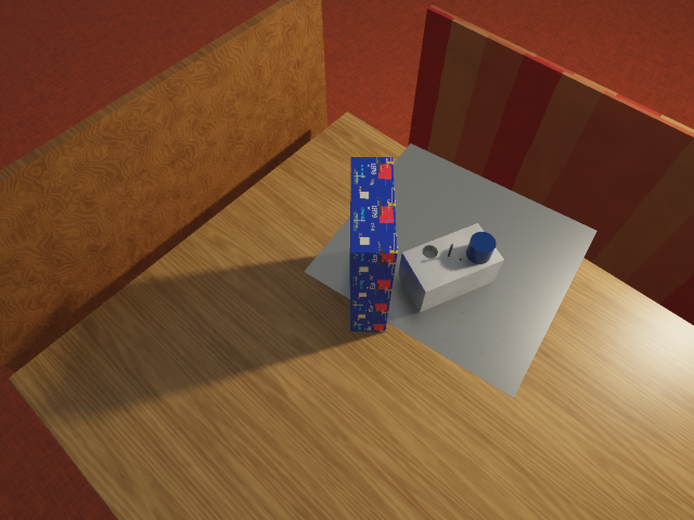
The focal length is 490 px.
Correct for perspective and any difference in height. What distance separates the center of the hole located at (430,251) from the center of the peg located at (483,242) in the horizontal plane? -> Approximately 0.083 meters.
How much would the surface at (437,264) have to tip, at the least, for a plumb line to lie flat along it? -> Approximately 90 deg.
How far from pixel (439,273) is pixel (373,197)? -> Approximately 0.218 meters.
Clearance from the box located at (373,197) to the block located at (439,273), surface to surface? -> Approximately 0.027 meters.
